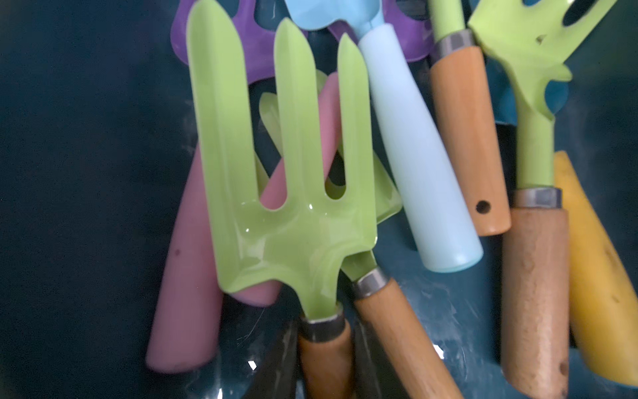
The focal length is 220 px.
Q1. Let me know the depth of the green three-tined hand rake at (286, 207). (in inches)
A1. 3.1 in

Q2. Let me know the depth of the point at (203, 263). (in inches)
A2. 3.6 in

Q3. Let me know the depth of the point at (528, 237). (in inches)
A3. 3.9 in

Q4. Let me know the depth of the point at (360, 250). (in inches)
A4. 3.3 in

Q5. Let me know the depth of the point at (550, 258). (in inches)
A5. 3.7 in

